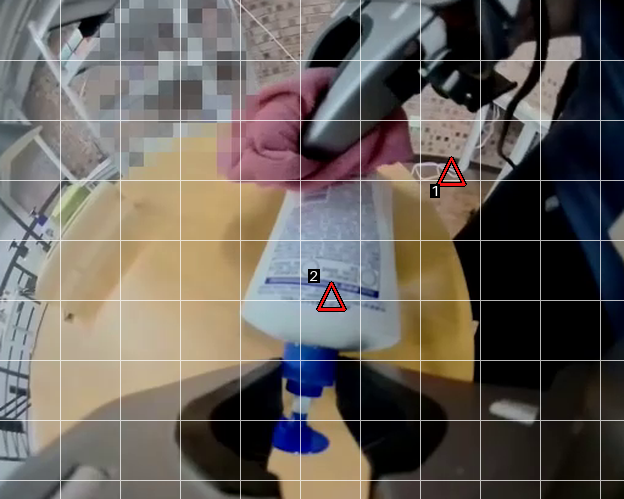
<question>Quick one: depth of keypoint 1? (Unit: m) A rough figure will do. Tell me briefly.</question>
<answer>Judging by eye, keypoint 1 is 1.32 m from the camera.</answer>
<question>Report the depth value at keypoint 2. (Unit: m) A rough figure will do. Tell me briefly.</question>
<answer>Measured from the camera, keypoint 2 is 0.07 m away.</answer>
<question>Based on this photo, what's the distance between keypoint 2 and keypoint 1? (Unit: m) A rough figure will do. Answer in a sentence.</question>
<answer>The direct distance between keypoint 2 and keypoint 1 works out to 1.86 m.</answer>
